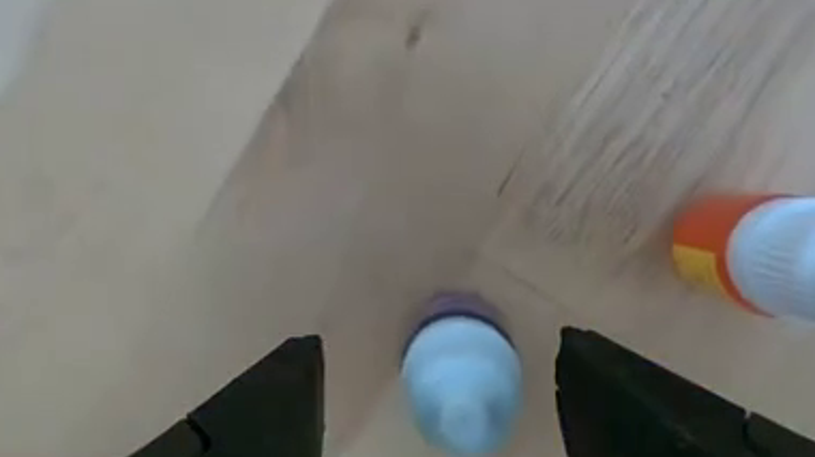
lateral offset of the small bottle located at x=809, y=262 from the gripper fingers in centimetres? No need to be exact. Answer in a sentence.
To be in line with the small bottle located at x=809, y=262, the fingertips should slide 5 cm to the right.
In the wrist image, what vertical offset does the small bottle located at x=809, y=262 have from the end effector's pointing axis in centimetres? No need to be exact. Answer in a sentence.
To bring the jaws onto the small bottle located at x=809, y=262 vertically in the wrist view, the gripper should travel 2 cm up.
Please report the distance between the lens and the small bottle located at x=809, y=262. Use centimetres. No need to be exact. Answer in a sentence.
The estimated depth of the small bottle located at x=809, y=262 from the camera is 9 cm.
